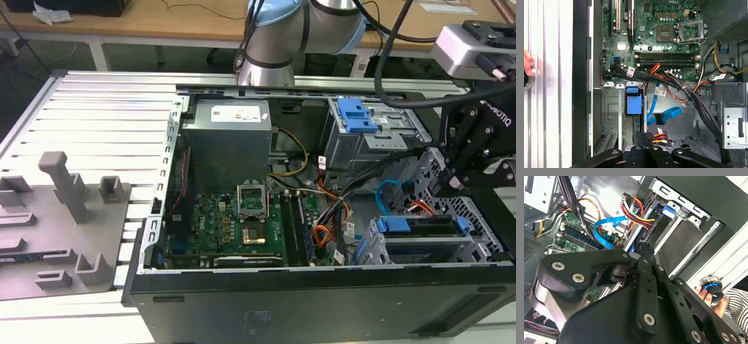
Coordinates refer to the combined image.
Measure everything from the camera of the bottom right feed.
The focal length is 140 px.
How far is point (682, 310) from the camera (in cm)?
7.9
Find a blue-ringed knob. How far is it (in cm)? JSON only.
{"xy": [712, 288], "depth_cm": 40.5}
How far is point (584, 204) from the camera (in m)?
0.32
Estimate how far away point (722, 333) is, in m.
0.08
